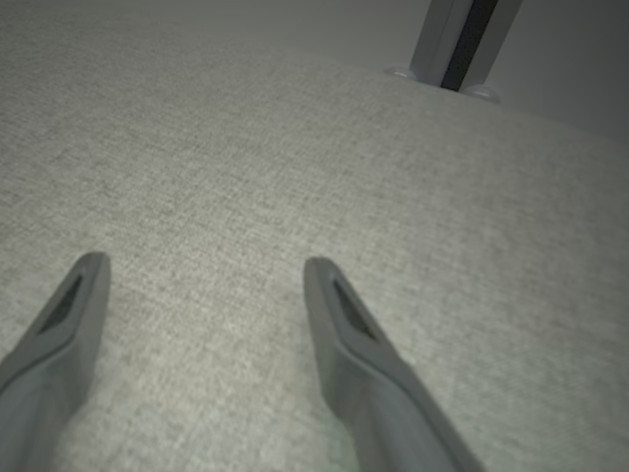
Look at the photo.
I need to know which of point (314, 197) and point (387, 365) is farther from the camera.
point (314, 197)
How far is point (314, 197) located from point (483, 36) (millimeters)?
415 mm
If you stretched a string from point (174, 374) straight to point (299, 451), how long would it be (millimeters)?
27 mm
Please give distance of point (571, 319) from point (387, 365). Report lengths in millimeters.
63 mm
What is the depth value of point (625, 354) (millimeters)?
120 mm
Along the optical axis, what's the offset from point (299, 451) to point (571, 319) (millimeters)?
38 mm
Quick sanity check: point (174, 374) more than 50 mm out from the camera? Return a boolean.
true
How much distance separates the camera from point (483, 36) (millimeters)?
488 mm
